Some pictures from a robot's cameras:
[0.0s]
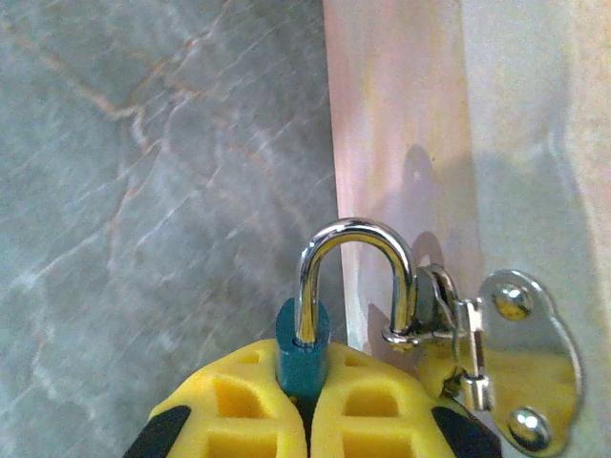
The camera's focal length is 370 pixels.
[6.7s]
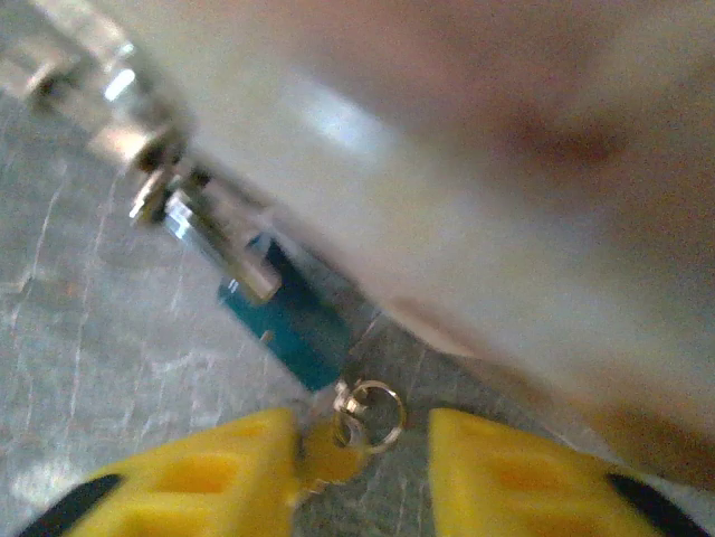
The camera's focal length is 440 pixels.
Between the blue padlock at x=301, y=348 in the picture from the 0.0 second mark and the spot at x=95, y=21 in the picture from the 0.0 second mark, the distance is 4 inches.
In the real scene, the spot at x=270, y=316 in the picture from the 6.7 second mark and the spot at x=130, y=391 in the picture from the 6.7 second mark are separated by 2 inches, point to point.
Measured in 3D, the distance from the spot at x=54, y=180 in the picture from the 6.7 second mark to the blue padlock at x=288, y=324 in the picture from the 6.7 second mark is 3 inches.
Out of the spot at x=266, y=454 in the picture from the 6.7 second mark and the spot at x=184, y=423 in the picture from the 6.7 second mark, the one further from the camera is the spot at x=184, y=423 in the picture from the 6.7 second mark.
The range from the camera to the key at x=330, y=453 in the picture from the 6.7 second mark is 4 inches.
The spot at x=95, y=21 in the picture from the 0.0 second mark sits 4 inches from the camera.
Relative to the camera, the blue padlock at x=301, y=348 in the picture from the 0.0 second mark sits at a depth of 3 inches.
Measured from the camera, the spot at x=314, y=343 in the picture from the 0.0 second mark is 3 inches away.
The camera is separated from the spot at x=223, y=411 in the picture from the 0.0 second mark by 3 inches.
